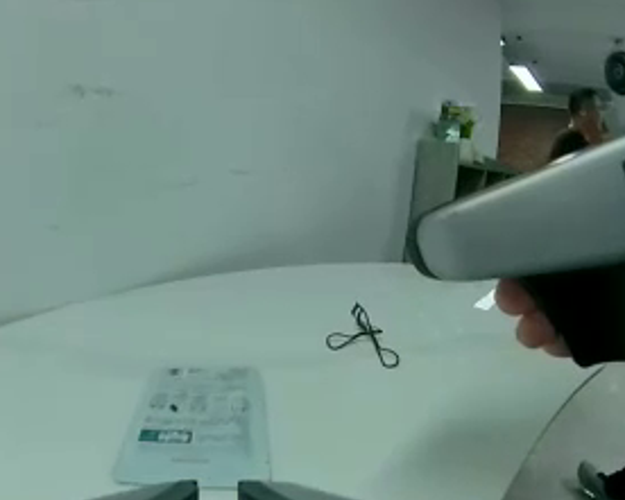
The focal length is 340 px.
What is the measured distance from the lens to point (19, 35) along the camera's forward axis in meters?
0.31

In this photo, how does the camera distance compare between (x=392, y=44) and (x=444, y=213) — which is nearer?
(x=444, y=213)

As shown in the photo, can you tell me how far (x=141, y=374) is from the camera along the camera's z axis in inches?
11.47

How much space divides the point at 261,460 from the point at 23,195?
43.9 centimetres

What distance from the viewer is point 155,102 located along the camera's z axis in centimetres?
47.7

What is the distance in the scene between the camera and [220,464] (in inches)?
8.07

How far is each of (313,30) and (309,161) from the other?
0.28 metres

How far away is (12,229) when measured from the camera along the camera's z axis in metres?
0.34

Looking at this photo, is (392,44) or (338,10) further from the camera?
(392,44)

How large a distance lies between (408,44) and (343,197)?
528 mm

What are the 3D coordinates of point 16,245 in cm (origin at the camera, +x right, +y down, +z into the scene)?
(-38.9, -2.3, 35.0)

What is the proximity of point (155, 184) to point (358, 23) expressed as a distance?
64.3 centimetres

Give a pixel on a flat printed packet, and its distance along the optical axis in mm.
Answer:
(193, 424), 238 mm

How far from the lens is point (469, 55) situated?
4.329ft

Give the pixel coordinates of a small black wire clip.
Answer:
[365, 329]

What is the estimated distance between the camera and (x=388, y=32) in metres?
0.89

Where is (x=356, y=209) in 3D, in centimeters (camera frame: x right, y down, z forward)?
(11.5, -10.5, 91.7)

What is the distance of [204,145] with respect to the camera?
0.56 m

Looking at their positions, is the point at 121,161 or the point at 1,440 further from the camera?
the point at 121,161
